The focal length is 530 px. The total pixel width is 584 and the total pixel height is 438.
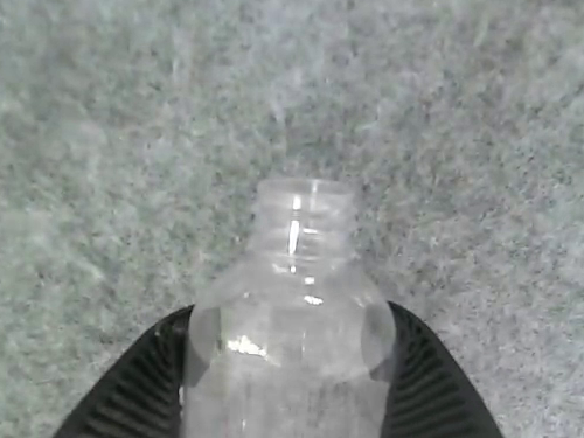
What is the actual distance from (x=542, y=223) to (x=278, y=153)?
0.252 ft

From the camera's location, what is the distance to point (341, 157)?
0.13 m

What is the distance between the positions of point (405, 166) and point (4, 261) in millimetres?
103

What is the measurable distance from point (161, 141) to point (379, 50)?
57mm

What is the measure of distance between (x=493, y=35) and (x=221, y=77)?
0.223 feet

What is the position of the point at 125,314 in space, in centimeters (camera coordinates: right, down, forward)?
(-4.3, 2.5, 13.8)

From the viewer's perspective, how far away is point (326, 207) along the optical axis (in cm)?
12.9

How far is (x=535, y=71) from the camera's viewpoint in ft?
0.44

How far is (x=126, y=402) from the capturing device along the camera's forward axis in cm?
9.5

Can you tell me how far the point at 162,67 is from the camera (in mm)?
125

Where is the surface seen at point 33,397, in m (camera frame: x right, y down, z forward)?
(-0.068, 0.047, 0.140)

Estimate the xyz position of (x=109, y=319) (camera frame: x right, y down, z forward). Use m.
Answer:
(-0.047, 0.026, 0.138)

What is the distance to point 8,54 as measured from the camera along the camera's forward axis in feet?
0.40

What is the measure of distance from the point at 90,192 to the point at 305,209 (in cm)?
5.2

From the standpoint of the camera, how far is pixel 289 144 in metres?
0.13

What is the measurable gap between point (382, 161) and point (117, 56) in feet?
0.22

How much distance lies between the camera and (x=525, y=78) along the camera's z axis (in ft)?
0.44

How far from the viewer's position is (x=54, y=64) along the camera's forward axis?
122mm
